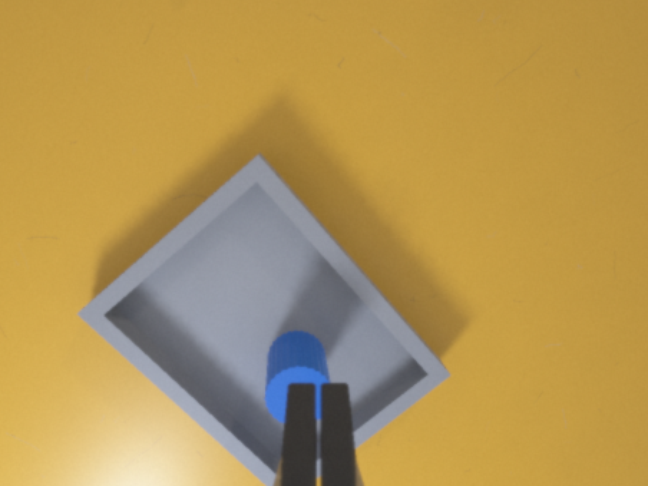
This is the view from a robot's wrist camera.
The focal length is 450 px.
farther one between point (6, 165) and point (615, 199)	Point (615, 199).
3D dist the tray near (248, 304) to point (6, 165)	113 mm.
depth to the cap near (293, 366)	175 mm.
d(point (126, 185), the cap near (293, 366))	100 mm.
line length point (178, 331) to point (16, 33)	134 mm.
